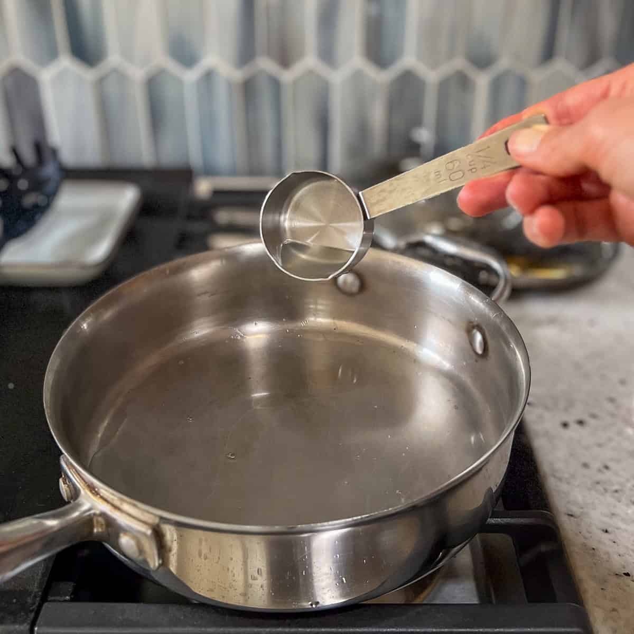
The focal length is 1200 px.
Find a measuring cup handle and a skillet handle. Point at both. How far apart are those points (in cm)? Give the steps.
Measuring cup handle: at (446, 171), depth ≈ 64.1 cm
Skillet handle: at (467, 256), depth ≈ 78.1 cm
Offset in the image plane ≈ 4.8 cm
Depth offset = 78.1 − 64.1 = 14.0 cm
Total distance = √(offset in the image plane² + depth offset²) = √(4.8² + 14.0²) = 14.8 cm
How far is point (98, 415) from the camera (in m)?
0.704
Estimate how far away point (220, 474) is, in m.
0.663
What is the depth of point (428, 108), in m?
0.967
